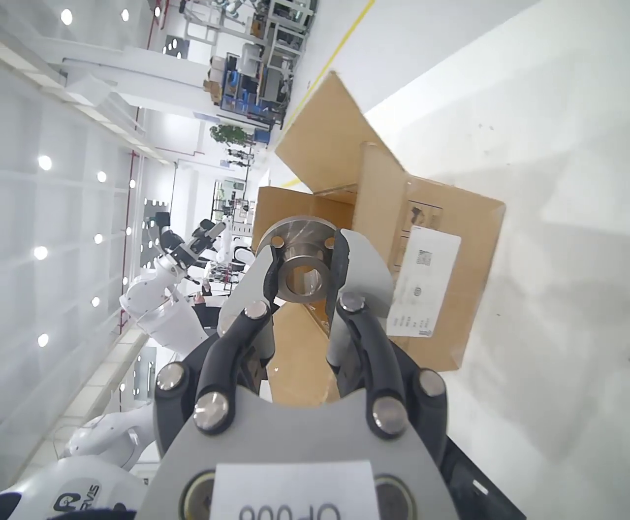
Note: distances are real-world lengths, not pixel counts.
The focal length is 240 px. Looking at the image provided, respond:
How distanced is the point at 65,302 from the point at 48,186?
8.751 ft

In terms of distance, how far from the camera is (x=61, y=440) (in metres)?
4.540

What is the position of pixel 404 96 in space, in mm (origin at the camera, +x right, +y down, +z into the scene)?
(216, -338, 499)

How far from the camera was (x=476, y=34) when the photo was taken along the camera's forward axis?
97.9 centimetres

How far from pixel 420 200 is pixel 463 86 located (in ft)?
0.870

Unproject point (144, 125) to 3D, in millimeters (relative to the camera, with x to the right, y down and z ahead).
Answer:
(-4966, -3840, 7048)

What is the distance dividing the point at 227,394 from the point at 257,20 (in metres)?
6.094

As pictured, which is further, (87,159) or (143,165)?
(143,165)

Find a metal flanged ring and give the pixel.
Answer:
[301, 256]

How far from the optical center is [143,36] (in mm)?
5489

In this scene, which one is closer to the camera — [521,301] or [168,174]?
[521,301]

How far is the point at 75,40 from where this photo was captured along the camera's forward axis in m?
3.920

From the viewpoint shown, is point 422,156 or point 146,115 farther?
point 146,115

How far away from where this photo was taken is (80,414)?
16.736ft

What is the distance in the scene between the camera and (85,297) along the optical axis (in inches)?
231.24

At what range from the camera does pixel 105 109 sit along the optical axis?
539.0 centimetres

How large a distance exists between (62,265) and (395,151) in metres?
7.440

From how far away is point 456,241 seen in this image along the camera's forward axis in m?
0.270
